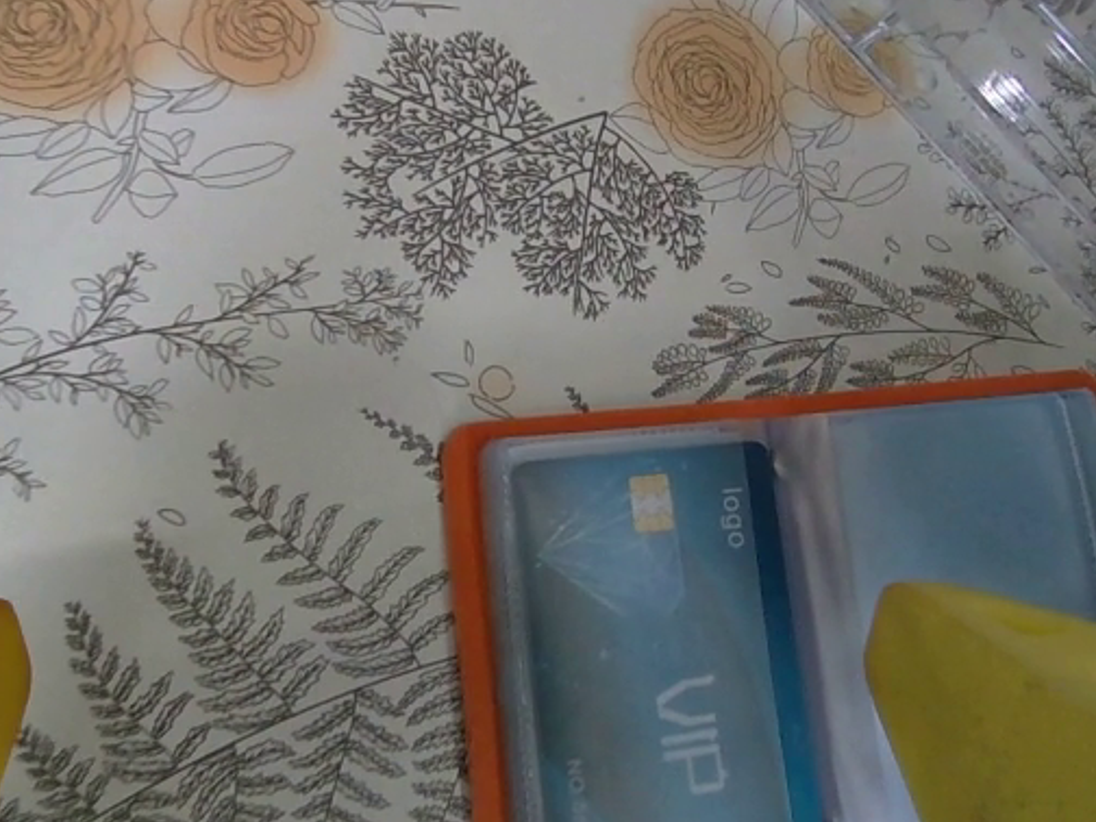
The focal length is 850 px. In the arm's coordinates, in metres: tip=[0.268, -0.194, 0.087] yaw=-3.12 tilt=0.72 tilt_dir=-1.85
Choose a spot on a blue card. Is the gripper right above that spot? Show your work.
Blue card: at (662, 631)
Going straight down, the gripper lands at: (351, 588)
Error right in the picture ≈ 0.058 m
Error up in the picture ≈ -0.008 m
Picture right, in the arm's axes = (cos(yaw), sin(yaw)) = (cos(-3.12), sin(-3.12)) = (-1.000, -0.022)
Picture up, in the arm's axes = (-sin(yaw), cos(yaw)) = (0.022, -1.000)
Move = error right * picture right + error up * picture up = 0.058 * (-1.000, -0.022) + (-0.008) * (0.022, -1.000) = (-0.058, 0.007) m
Target = tip + move = (0.268, -0.194) + (-0.058, 0.007) = (0.210, -0.187) m
Distance to move = sqrt((-0.058)^2 + 0.007^2) = 0.058 m
Lined up (within 0.02 m)? 0.058 >= 0.02, so no
